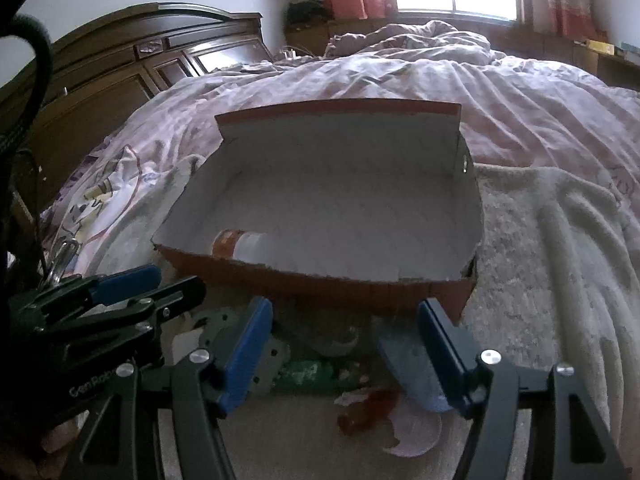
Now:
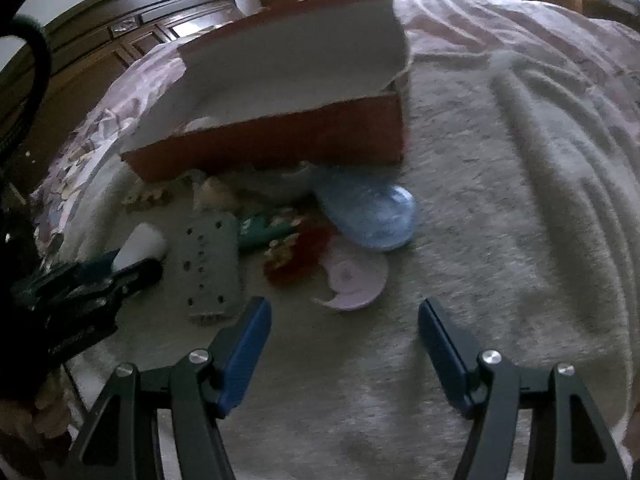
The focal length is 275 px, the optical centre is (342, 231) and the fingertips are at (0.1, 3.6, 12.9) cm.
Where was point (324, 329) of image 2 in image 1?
[385, 471]
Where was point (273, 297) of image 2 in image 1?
[342, 441]
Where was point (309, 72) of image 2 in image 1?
[357, 174]
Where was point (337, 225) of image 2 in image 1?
[402, 384]
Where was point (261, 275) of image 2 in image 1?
[332, 424]
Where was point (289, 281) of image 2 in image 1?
[359, 431]
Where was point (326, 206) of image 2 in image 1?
[391, 363]
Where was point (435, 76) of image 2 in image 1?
[486, 201]
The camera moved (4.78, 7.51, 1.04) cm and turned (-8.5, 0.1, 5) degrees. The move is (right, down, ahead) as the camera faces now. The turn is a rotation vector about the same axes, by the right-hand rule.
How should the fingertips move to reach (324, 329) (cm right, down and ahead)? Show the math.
Match in image 1: (385, 471)
Lens distortion: too large to triangulate
Estimated depth: about 13.0 cm
Right of the camera: about -0.9 cm
Down from the camera: about 4.9 cm
Offset = (right, down, depth) - fingertips = (-0.9, 4.9, 13.0) - (0.1, 3.6, 12.9) = (-1.0, 1.3, 0.1) cm
Between the fingers? maybe
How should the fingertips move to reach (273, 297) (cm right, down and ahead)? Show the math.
Match in image 1: (342, 441)
Lens distortion: too large to triangulate
Estimated depth: about 14.5 cm
Right of the camera: about -3.8 cm
Down from the camera: about 3.6 cm
Offset = (right, down, depth) - fingertips = (-3.8, 3.6, 14.5) - (0.1, 3.6, 12.9) = (-3.9, 0.0, 1.6) cm
Between the fingers? no
